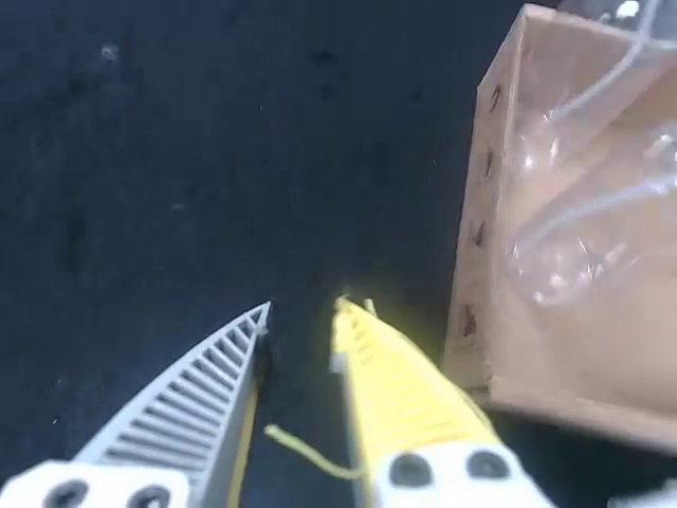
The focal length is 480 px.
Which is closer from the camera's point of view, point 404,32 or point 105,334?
point 105,334

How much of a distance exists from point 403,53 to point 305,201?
3.98 inches

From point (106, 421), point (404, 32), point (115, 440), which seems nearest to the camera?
point (115, 440)

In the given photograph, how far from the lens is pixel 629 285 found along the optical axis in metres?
0.217

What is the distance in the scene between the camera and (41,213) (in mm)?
207

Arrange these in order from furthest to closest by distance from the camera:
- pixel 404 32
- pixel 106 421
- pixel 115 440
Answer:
pixel 404 32 → pixel 106 421 → pixel 115 440

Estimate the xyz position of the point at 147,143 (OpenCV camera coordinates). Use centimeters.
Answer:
(-8.3, -4.9, 22.3)

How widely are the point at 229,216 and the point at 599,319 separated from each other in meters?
0.169

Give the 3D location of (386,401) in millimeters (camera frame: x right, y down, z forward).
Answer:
(12, 30, 95)

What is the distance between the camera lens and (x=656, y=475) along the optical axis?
189mm

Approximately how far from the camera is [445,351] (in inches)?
7.83

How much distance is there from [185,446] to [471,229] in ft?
0.503

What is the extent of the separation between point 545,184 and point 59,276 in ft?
0.726

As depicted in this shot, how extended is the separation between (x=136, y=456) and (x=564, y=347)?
183 millimetres

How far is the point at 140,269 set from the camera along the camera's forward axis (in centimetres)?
20.2

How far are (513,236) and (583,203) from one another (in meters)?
0.040

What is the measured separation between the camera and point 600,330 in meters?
0.209

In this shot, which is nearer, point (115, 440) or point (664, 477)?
point (115, 440)

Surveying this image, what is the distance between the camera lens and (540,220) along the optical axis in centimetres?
22.6

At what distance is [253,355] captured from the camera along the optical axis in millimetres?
116

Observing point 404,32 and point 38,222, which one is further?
point 404,32

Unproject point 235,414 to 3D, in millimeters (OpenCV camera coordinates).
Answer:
(-18, 34, 97)

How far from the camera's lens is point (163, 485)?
0.071 metres
